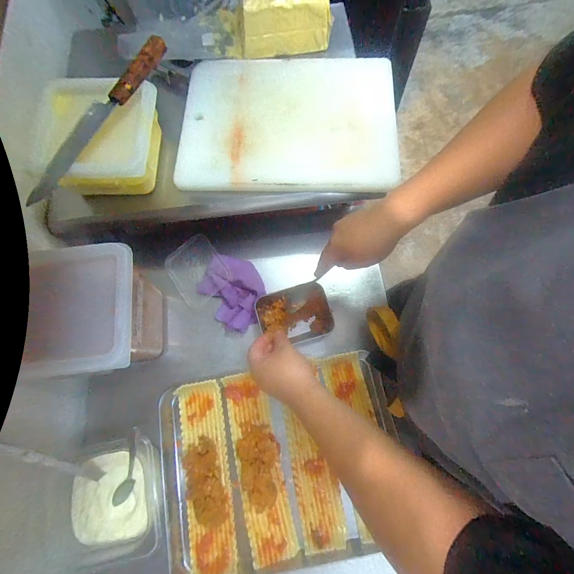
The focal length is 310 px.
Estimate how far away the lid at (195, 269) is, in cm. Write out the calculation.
Opposite edges: (179, 247), (212, 297)
True size ≈ 12.1 cm
Apparent size = √((212 - 179)² + (297 - 247)²) = 60 px
Depth = focal length · true size / apparent size = 310 · 12.1 / 60 = 62.5 cm
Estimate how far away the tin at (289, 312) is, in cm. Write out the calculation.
Opposite edges: (259, 325), (329, 305)
True size ≈ 14.1 cm
Apparent size = √((329 - 259)² + (325 - 305)²) = 73 px
Depth = focal length · true size / apparent size = 310 · 14.1 / 73 = 59.9 cm
